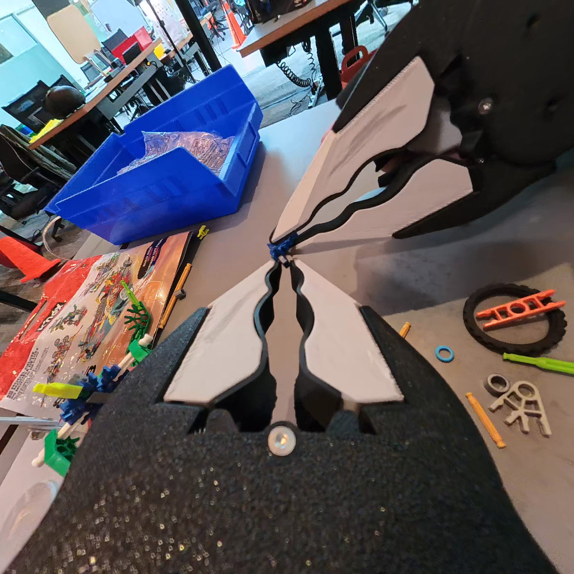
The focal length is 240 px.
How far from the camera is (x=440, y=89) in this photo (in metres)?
0.104

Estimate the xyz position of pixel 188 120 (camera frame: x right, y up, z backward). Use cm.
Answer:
(-17.1, 28.7, -41.6)

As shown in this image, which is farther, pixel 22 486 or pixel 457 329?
pixel 22 486

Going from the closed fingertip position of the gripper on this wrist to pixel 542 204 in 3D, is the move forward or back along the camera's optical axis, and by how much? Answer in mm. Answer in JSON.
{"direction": "forward", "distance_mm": 22}

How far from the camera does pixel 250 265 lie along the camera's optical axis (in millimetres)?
266

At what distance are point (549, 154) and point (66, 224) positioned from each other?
4274mm

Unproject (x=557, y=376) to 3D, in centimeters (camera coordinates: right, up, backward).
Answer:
(14.1, -4.7, -12.6)

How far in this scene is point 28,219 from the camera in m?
3.781

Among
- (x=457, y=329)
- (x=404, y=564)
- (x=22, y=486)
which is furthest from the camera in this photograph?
(x=22, y=486)

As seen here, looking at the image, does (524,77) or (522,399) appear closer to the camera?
(524,77)

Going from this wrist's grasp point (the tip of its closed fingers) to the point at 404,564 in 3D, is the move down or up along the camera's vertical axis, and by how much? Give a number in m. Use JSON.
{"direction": "down", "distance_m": 0.058}

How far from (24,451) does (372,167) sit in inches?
18.78

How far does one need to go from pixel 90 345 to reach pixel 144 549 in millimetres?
343

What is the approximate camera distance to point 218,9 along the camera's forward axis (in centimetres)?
459.8

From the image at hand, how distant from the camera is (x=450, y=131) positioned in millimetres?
118

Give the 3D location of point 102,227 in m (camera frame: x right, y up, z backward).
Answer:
(-0.297, 0.095, -0.387)

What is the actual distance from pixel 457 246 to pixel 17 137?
12.934 ft

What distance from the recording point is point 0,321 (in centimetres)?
241.5

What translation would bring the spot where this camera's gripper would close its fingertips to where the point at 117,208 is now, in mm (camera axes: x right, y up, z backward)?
(-239, 95, -188)

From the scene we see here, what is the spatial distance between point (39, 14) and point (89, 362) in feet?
23.553

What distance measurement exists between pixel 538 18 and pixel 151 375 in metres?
0.178

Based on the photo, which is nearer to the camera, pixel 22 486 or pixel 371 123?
pixel 371 123

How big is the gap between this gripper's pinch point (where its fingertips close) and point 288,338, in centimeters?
7.6

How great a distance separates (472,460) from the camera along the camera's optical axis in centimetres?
5.2

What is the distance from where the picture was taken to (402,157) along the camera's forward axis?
13.6cm

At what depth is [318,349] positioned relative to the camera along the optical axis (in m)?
0.077

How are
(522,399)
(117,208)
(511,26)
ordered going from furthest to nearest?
(117,208) → (522,399) → (511,26)
